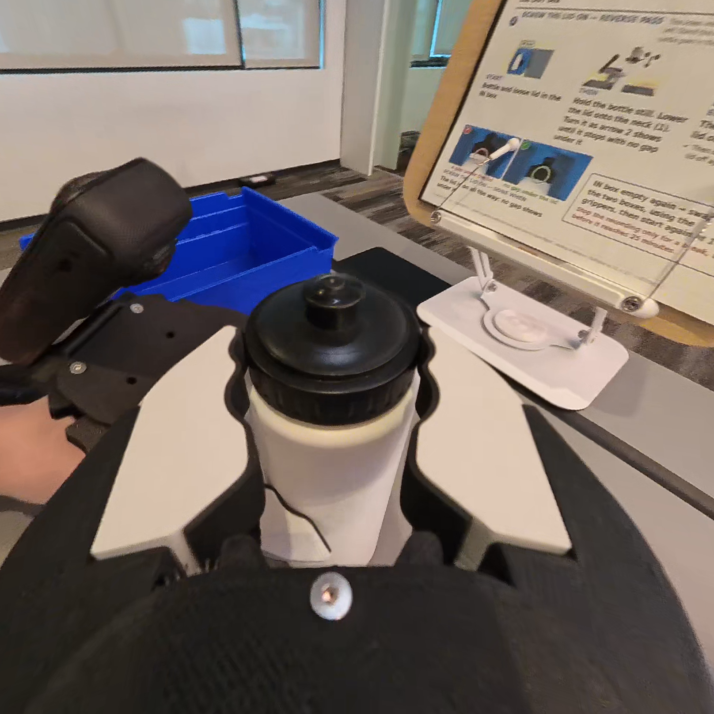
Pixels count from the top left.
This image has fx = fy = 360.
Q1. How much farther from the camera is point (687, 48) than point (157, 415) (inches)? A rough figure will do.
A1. Roughly 7 inches

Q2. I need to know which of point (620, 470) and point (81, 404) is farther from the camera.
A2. Point (620, 470)

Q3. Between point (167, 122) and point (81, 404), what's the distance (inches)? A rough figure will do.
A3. Roughly 117 inches

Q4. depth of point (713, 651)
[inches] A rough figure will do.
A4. Roughly 10 inches

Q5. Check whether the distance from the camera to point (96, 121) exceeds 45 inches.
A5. Yes

